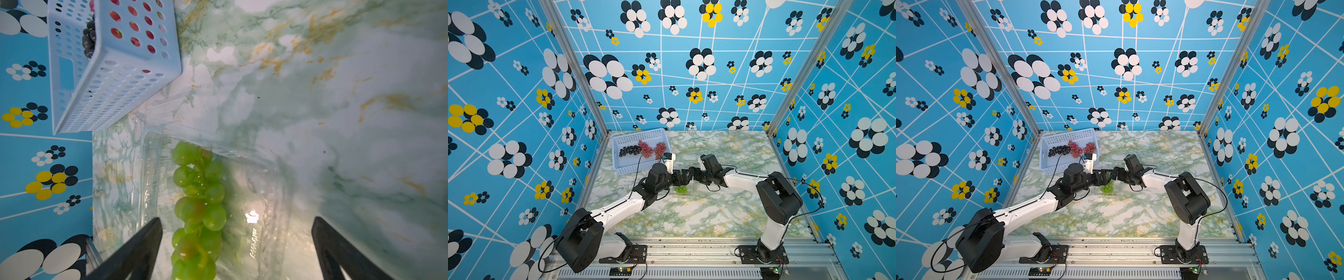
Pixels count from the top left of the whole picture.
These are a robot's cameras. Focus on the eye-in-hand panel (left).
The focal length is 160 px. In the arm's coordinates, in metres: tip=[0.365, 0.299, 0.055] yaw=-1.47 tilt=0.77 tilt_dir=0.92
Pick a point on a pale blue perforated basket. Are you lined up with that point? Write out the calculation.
Pale blue perforated basket: pixel (116, 79)
Going straight down, the gripper lands at: (263, 204)
Gap right in the image ≈ -0.153 m
Gap up in the image ≈ 0.113 m
Image right, in the arm's axes = (cos(yaw), sin(yaw)) = (cos(-1.47), sin(-1.47)) = (0.101, -0.995)
Image up, in the arm's axes = (-sin(yaw), cos(yaw)) = (0.995, 0.101)
Move = gap right × image right + gap up × image up = -0.153 × (0.101, -0.995) + 0.113 × (0.995, 0.101) = (0.097, 0.164) m
Goal = tip + move = (0.365, 0.299) + (0.097, 0.164) = (0.462, 0.463) m
Distance to move = √(0.097² + 0.164²) = 0.191 m
Lined up (within 0.02 m)? 0.191 ≥ 0.02, so no
